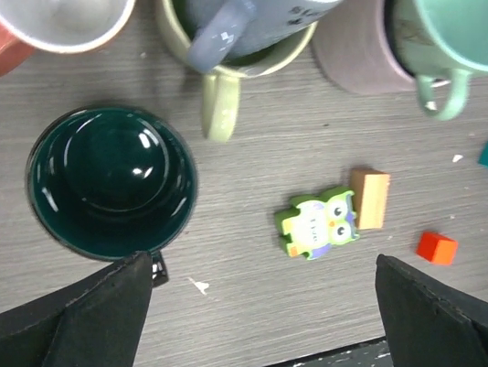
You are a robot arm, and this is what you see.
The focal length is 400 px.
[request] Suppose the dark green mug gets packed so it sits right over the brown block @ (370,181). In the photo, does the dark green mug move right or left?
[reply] right
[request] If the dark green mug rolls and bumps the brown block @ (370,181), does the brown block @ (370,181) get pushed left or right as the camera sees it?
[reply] right
